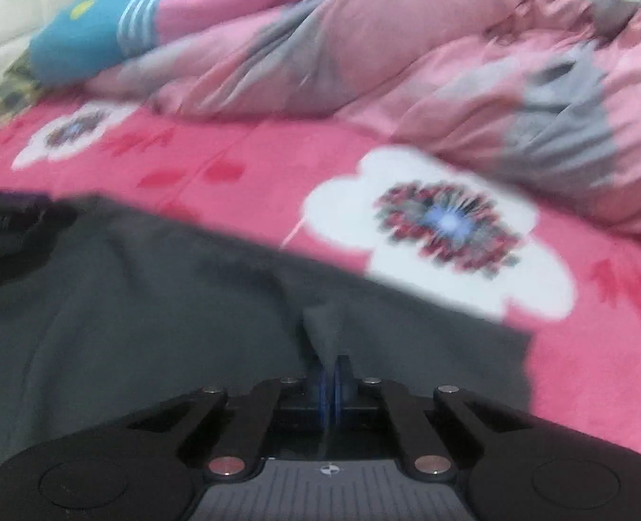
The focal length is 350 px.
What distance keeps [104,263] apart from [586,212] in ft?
1.442

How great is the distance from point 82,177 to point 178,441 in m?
0.397

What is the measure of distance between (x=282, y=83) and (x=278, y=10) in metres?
0.170

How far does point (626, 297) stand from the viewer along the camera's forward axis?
9.13 inches

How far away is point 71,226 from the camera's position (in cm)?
22.3

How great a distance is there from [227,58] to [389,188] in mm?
270

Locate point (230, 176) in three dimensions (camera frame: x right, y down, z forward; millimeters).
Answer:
(-89, -84, 337)

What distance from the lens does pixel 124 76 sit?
477 millimetres

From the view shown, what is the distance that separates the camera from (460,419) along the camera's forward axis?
0.068 meters

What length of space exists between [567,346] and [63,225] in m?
0.379

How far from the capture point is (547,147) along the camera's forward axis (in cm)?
28.6

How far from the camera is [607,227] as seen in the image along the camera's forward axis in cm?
30.6

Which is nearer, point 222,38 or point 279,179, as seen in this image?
point 279,179

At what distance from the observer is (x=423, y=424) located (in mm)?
69

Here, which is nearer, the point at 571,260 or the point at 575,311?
the point at 575,311

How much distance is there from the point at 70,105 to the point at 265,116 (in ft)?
1.657

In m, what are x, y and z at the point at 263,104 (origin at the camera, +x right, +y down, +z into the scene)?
(-0.073, -0.199, 0.413)

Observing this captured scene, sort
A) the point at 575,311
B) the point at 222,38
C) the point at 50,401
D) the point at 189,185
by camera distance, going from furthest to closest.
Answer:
the point at 222,38 > the point at 189,185 > the point at 575,311 > the point at 50,401

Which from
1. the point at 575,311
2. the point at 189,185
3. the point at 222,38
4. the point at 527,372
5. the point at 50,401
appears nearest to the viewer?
the point at 50,401

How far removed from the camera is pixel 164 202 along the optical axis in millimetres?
300

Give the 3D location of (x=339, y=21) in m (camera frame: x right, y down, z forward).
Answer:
(0.020, -0.282, 0.346)

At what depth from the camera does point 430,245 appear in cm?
26.3

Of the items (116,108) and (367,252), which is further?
(116,108)
